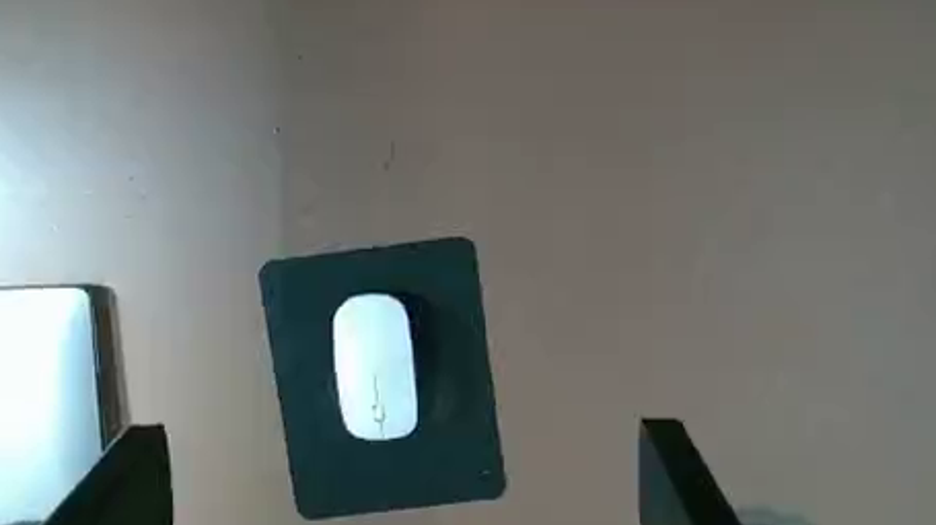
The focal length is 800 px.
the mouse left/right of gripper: Left
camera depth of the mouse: 58.8 cm
